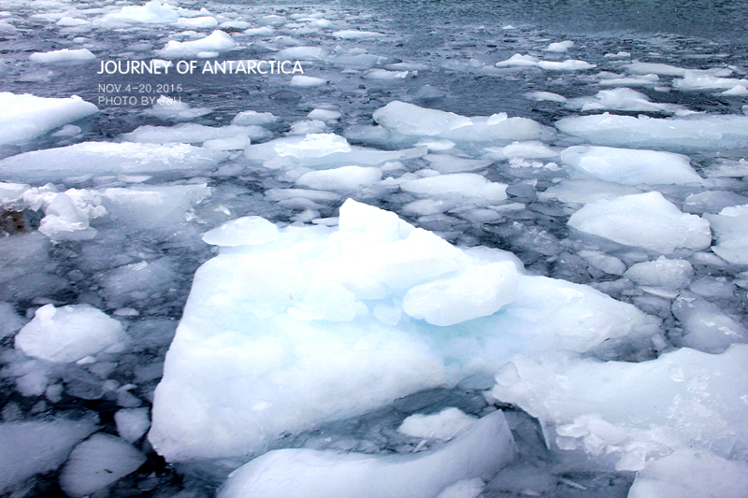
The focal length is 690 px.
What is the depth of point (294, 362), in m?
2.92
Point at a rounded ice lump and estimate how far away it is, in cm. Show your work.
Pixel: (354, 331)
Edge pixels: (164, 372), (654, 320)
Apparent span = √((654 - 164)² + (372 - 320)²) = 493 px
Physical span ≈ 218.2 cm
Depth = focal length · physical span / apparent span = 690 · 218.2 / 493 = 305.4 cm
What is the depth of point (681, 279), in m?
3.47
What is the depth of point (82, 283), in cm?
343.8
